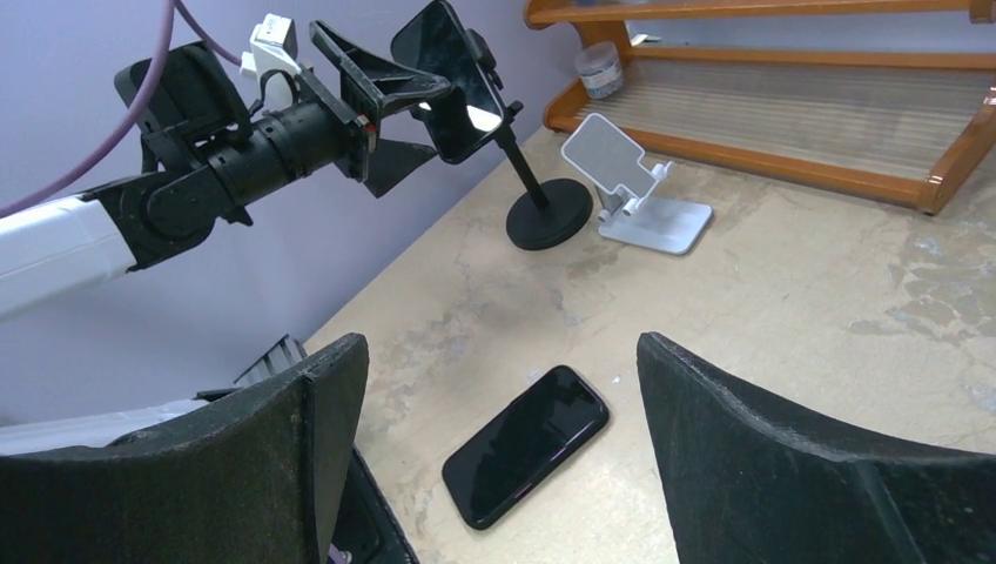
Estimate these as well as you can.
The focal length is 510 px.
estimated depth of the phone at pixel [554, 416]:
440 mm
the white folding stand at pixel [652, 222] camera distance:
539 mm
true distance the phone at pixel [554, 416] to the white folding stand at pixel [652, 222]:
234 mm
